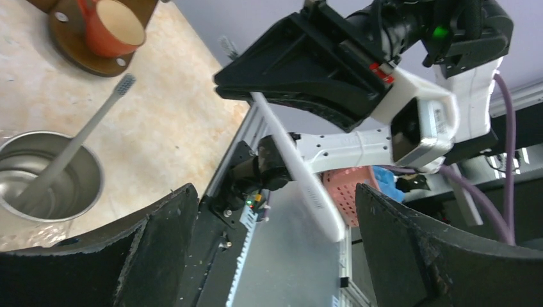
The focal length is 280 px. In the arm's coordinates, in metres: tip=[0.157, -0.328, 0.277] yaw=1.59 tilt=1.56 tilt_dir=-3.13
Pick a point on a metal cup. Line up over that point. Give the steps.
Metal cup: pixel (31, 149)
Spot straight below the gripper: (69, 275)
Offset right in the picture ≈ -0.090 m
Offset up in the picture ≈ 0.076 m
Picture right, in the arm's axes = (cos(yaw), sin(yaw)) = (cos(1.59), sin(1.59)) = (-0.019, 1.000)
Picture up, in the arm's axes = (-sin(yaw), cos(yaw)) = (-1.000, -0.019)
Move = offset right · picture right + offset up · picture up = -0.090 · (-0.019, 1.000) + 0.076 · (-1.000, -0.019) = (-0.074, -0.091) m
New position = tip + move = (0.157, -0.328) + (-0.074, -0.091) = (0.083, -0.419) m
Length of the move = √((-0.074)² + (-0.091)²) = 0.117 m
Lined up to begin with (within 0.02 m)? 0.117 ≥ 0.02, so no
